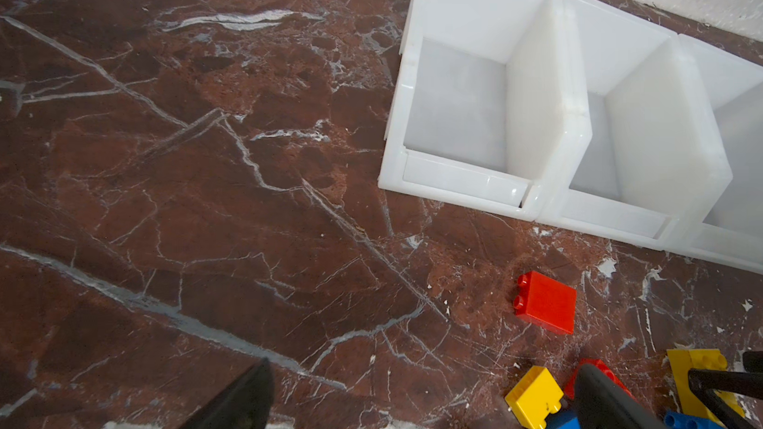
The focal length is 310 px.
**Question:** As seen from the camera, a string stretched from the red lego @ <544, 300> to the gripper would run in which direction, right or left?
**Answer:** left

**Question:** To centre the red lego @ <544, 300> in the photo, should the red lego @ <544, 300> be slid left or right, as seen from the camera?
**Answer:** left

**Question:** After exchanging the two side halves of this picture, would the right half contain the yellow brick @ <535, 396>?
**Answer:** no

